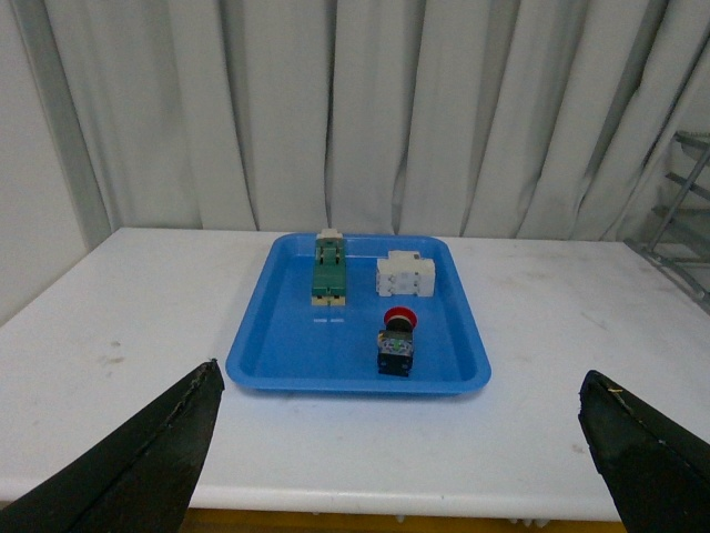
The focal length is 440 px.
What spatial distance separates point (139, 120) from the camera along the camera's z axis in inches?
26.45

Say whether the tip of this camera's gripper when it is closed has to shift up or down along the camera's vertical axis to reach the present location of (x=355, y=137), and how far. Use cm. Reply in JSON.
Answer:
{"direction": "up", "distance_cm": 22.3}

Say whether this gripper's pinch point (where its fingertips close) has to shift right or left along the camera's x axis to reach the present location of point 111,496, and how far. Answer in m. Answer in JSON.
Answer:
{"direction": "left", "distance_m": 0.044}

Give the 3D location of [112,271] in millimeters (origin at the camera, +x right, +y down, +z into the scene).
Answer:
(-358, -2, 651)

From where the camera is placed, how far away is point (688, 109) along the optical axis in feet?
2.086

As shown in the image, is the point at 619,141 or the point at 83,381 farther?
the point at 619,141

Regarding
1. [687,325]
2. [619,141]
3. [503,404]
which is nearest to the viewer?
[503,404]

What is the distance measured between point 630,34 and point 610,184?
214 millimetres

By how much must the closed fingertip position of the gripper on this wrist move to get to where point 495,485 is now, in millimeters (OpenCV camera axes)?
(108, 156, 264)

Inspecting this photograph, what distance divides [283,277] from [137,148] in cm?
32.1

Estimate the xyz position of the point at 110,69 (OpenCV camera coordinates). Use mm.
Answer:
(-350, -292, 628)

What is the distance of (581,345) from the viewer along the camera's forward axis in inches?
20.68

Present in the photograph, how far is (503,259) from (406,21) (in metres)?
0.373

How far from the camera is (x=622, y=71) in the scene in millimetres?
598

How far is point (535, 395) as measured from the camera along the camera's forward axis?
1.489ft

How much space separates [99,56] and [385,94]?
1.329 ft

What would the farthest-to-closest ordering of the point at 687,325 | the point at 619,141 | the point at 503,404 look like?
the point at 619,141 → the point at 687,325 → the point at 503,404

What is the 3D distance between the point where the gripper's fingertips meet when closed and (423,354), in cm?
41.0

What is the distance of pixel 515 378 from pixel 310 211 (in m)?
0.415

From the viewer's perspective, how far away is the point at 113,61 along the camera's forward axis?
626mm

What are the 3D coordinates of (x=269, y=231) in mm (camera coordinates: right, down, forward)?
(-147, -71, 761)

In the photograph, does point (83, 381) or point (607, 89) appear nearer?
point (83, 381)

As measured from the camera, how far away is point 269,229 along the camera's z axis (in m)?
0.756

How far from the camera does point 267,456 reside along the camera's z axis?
386mm

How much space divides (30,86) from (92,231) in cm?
22.6

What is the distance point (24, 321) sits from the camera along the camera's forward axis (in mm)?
546
